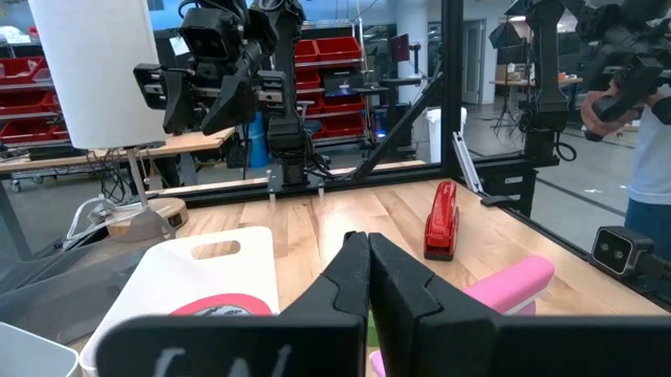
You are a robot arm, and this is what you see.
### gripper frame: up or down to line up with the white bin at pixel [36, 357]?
Down.

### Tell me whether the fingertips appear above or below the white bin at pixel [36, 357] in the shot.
Above.

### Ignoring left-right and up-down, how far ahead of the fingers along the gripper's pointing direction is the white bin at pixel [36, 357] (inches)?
3.9 in.

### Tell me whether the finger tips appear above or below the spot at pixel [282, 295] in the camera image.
Above.

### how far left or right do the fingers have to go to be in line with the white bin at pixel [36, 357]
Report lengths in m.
Left: 0.239 m.

